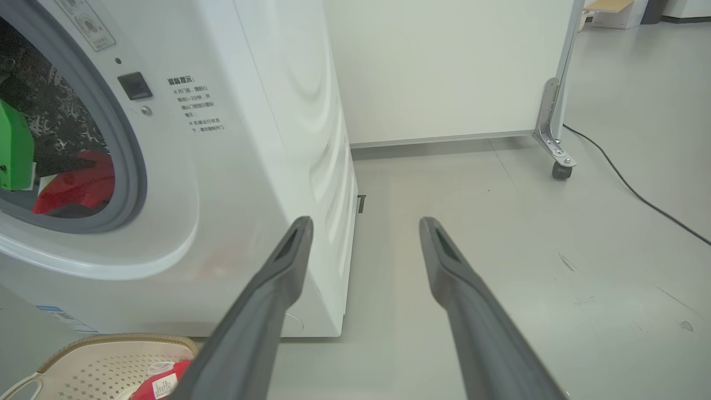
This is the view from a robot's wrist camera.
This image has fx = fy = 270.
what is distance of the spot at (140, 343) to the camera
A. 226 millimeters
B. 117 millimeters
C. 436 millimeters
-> C. 436 millimeters
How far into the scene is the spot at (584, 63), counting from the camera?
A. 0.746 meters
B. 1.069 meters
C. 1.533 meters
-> C. 1.533 meters
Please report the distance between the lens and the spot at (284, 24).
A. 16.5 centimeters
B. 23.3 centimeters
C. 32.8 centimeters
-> C. 32.8 centimeters
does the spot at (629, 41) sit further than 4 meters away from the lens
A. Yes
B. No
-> B. No
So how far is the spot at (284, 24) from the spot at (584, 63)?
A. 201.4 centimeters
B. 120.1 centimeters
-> A. 201.4 centimeters
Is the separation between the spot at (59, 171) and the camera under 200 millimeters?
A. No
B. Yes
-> A. No
